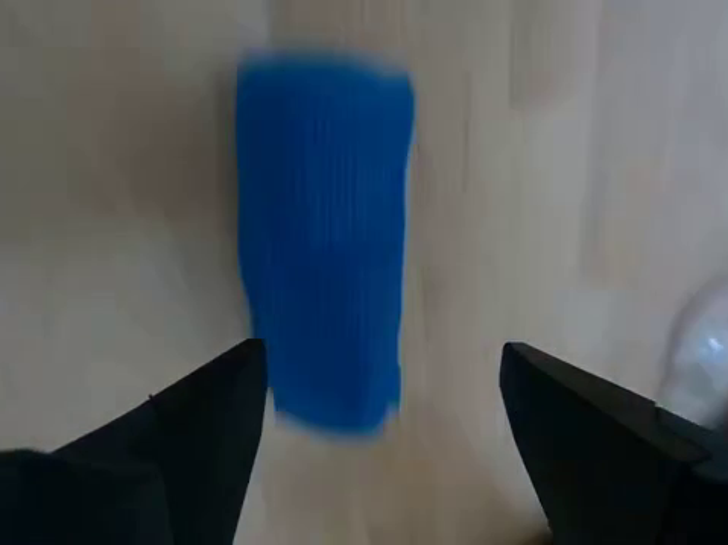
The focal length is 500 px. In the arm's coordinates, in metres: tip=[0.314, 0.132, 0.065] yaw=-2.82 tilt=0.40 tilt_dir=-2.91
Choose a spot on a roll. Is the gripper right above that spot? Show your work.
Roll: pixel (322, 240)
Going straight down, the gripper lands at: (324, 292)
Gap right in the picture ≈ 0.000 m
Gap up in the picture ≈ 0.016 m
Picture right, in the arm's axes = (cos(yaw), sin(yaw)) = (cos(-2.82), sin(-2.82)) = (-0.949, -0.316)
Picture up, in the arm's axes = (-sin(yaw), cos(yaw)) = (0.316, -0.949)
Move = gap right × picture right + gap up × picture up = 0.000 × (-0.949, -0.316) + 0.016 × (0.316, -0.949) = (0.005, -0.015) m
Target = tip + move = (0.314, 0.132) + (0.005, -0.015) = (0.319, 0.117) m
Distance to move = √(0.005² + (-0.015)²) = 0.016 m
Lined up (within 0.02 m)? 0.016 < 0.02, so yes
